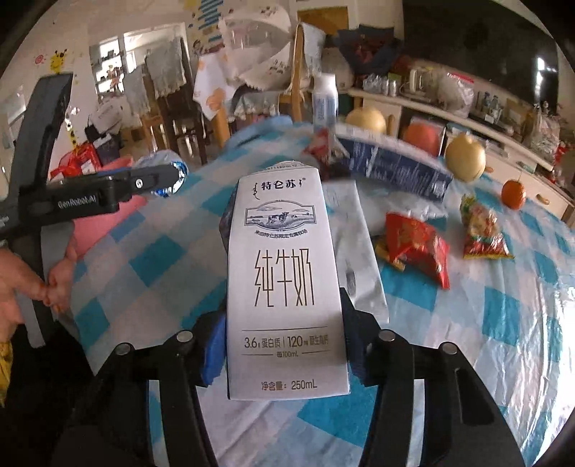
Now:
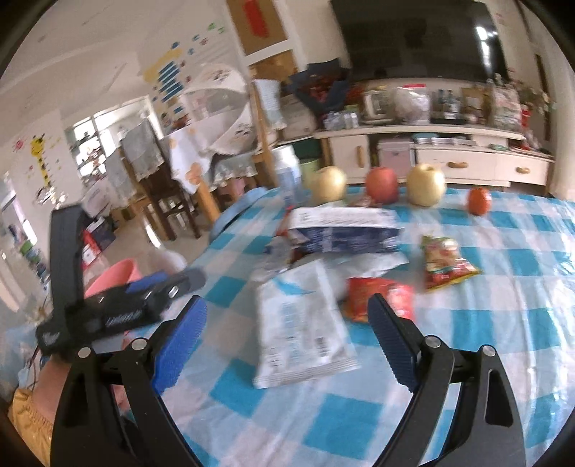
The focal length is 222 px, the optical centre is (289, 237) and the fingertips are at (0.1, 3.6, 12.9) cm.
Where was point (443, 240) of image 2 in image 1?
[486, 208]
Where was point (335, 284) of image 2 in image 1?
[370, 216]
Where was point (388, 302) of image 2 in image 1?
[431, 250]
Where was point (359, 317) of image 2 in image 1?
[394, 258]
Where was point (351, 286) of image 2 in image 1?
[388, 222]
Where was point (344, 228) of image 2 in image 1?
[391, 153]
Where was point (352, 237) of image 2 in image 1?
[398, 168]
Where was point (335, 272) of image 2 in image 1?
[372, 202]
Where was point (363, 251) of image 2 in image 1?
[407, 188]
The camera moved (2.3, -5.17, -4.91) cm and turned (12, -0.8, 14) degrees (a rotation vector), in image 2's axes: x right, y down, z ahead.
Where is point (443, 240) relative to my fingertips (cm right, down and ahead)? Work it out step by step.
In image 1: (486, 208)
Lens distortion: too large to triangulate
Estimated depth ≈ 22.1 cm
Right of the camera ≈ 18.7 cm
Down from the camera ≈ 0.3 cm
From the fingertips = (right, down, depth) − fingertips = (18.7, 0.3, 22.1) − (0.1, 3.6, 12.9) = (18.6, -3.3, 9.2) cm
Is that point where the fingertips would close? no
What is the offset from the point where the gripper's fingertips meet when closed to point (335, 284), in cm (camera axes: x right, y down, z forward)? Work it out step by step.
In image 1: (370, 216)
Lens distortion: too large to triangulate
Estimated depth ≈ 24.5 cm
Right of the camera ≈ 5.2 cm
Down from the camera ≈ 5.3 cm
From the fingertips = (right, down, depth) − fingertips = (5.2, 5.3, 24.5) − (0.1, 3.6, 12.9) = (5.1, 1.7, 11.6) cm
Is that point where the fingertips would close? no
